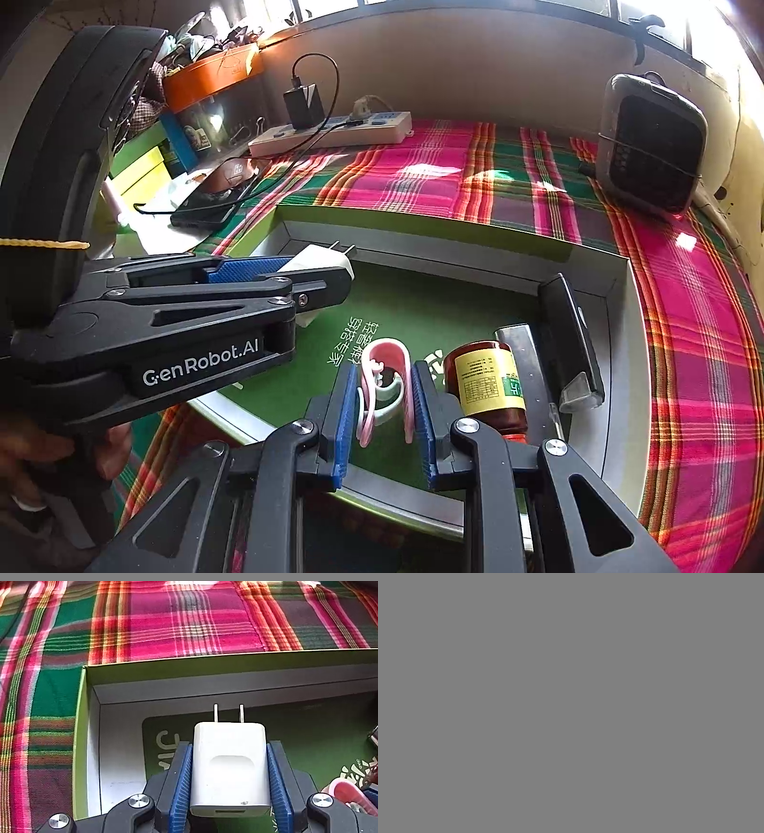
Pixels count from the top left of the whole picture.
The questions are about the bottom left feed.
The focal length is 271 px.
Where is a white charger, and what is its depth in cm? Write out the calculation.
Position in the image: (229, 766)
Edges: (193, 761), (267, 761)
Apparent size = 267 − 193 = 74 px
Real size ≈ 3.0 cm
Depth = focal length × real size / apparent size = 271 × 3.0 / 74 = 11.0 cm
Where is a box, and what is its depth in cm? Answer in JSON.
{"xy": [241, 663], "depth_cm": 14.6}
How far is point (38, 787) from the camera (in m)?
0.111
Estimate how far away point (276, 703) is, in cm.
16.8
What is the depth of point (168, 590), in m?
0.226
